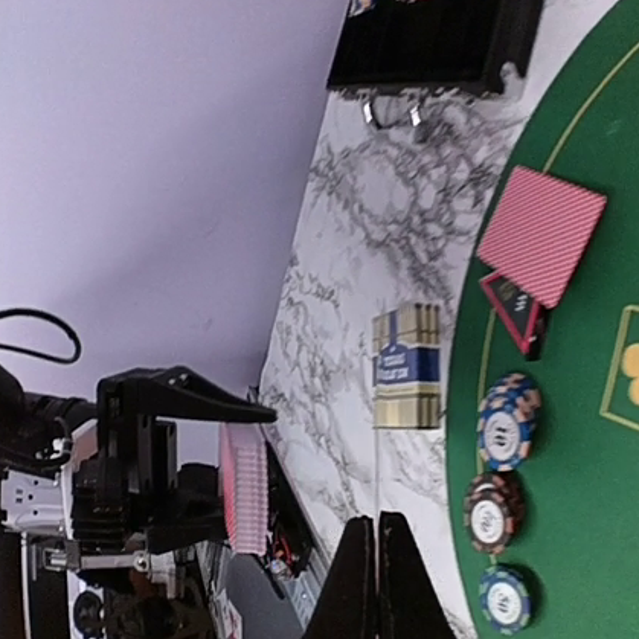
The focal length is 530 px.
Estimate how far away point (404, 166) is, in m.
0.45
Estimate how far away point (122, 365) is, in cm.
69.4
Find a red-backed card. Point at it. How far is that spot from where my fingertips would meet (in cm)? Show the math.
Where the fingertips would meet: pixel (376, 538), depth ≈ 9.4 cm
Red-backed card: pixel (546, 215), depth ≈ 28.4 cm
Forward = object depth - fingertip depth = 28.4 - 9.4 = 19.0 cm
Right of the fingertips ≈ 9.8 cm
Down from the fingertips ≈ -8.3 cm
Straight-line distance = sqrt(forward^2 + right^2 + down^2) = sqrt(19.0^2 + 9.8^2 + (-8.3)^2) = 22.9 cm
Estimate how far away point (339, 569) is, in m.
0.07
